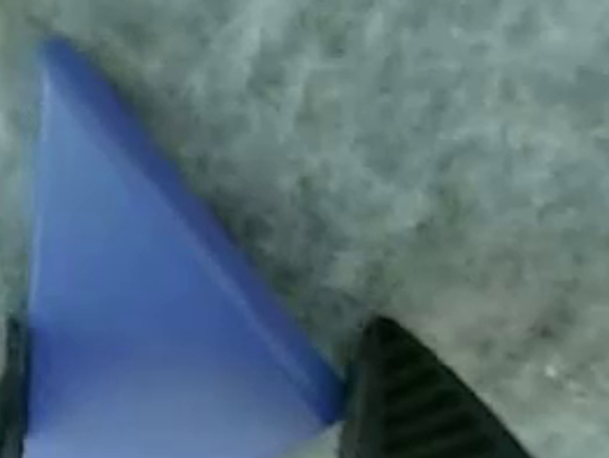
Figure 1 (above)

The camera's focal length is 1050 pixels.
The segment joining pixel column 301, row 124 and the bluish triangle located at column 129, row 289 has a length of 2.5 cm.
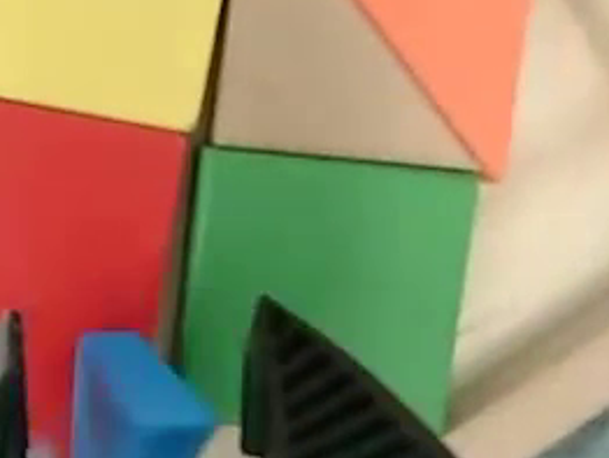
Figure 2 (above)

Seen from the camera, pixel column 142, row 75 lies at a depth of 13.0 cm.
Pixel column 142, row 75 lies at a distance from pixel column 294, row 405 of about 4.7 cm.
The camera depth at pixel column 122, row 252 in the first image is 10.6 cm.
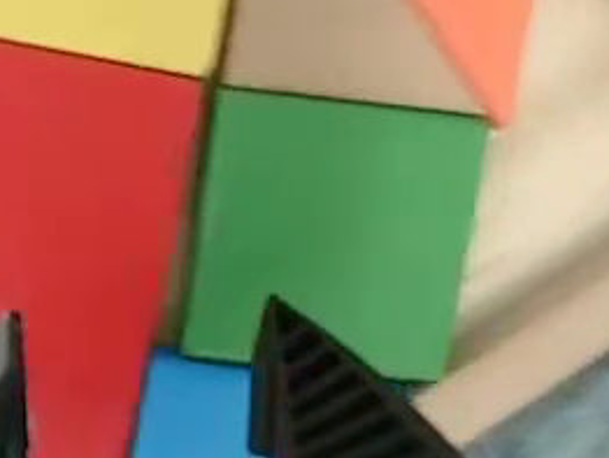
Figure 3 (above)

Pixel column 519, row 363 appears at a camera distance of 15.0 cm.
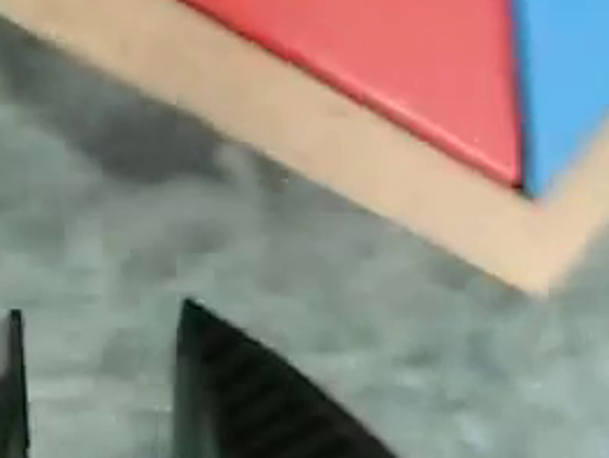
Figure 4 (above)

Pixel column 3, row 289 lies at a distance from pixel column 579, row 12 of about 7.1 cm.
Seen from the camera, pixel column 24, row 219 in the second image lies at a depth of 13.0 cm.
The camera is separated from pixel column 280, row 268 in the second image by 13.6 cm.
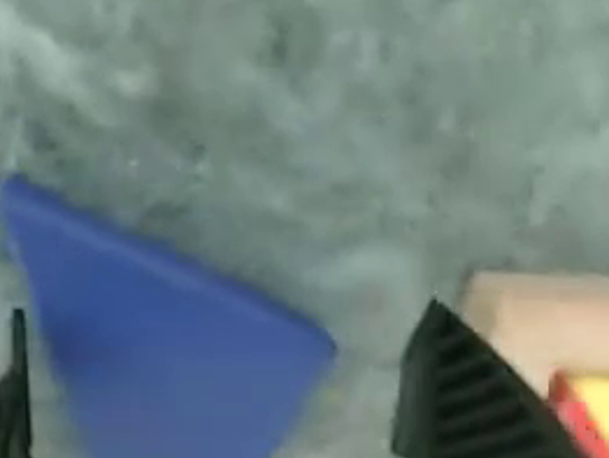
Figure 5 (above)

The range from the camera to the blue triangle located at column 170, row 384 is 12.9 cm.
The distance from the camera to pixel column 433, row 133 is 13.3 cm.
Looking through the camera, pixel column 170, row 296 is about 12.6 cm away.
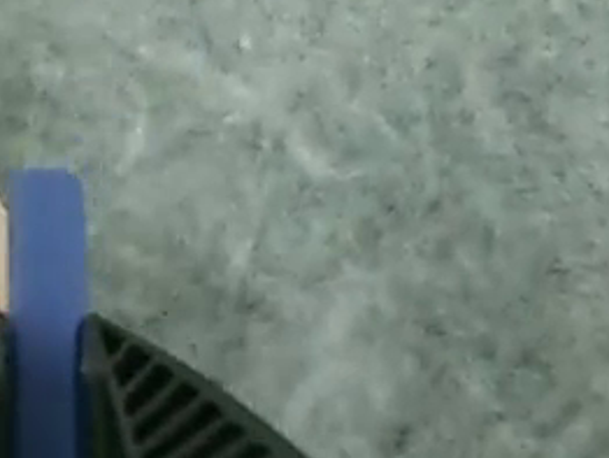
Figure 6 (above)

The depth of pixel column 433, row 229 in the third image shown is 14.3 cm.
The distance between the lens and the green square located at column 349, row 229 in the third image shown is 14.1 cm.
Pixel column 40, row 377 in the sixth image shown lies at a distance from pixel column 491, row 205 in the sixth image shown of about 10.9 cm.
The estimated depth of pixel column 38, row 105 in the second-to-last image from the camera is 11.9 cm.
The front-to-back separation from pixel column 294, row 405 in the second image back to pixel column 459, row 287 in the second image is 3.2 cm.
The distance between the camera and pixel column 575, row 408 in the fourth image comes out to 14.9 cm.
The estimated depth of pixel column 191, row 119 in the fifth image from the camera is 12.4 cm.
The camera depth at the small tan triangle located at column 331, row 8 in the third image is 13.6 cm.
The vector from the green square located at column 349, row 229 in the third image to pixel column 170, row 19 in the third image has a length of 3.6 cm.
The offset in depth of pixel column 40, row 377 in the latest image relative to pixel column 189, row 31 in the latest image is -7.3 cm.
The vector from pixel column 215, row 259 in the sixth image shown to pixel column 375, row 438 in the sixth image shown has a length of 4.0 cm.
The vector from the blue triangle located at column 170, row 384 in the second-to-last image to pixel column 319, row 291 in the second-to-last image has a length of 2.3 cm.
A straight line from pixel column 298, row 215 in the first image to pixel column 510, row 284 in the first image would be 2.5 cm long.
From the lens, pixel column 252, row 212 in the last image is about 18.8 cm away.
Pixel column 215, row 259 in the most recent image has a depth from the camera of 18.2 cm.
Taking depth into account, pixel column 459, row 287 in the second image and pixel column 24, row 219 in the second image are 5.7 cm apart.
